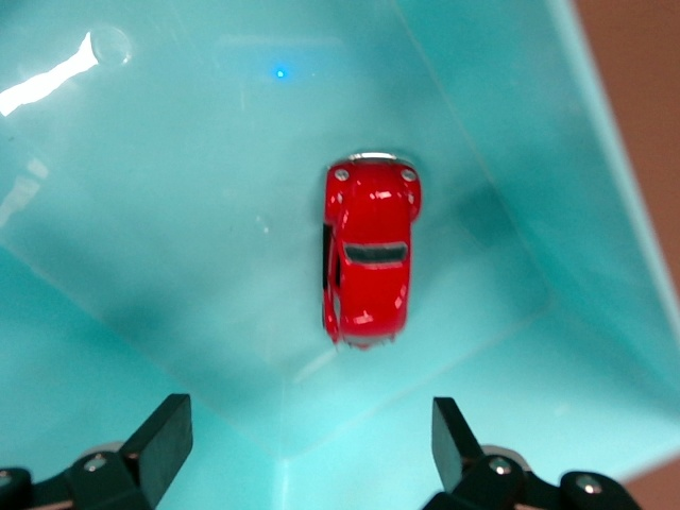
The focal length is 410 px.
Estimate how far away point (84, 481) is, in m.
0.10
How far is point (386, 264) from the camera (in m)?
0.21
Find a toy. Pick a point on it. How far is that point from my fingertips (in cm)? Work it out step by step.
Where the fingertips would meet: pixel (315, 406), depth ~ 16.4 cm
Toy: pixel (372, 209), depth ~ 21.0 cm
Forward = object depth - fingertip depth = 21.0 - 16.4 = 4.6 cm
Right of the fingertips ~ 2.6 cm
Down from the fingertips ~ -8.4 cm
Total distance = sqrt(forward**2 + right**2 + down**2) = sqrt(4.6**2 + 2.6**2 + (-8.4)**2) = 9.9 cm
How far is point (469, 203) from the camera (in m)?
0.24
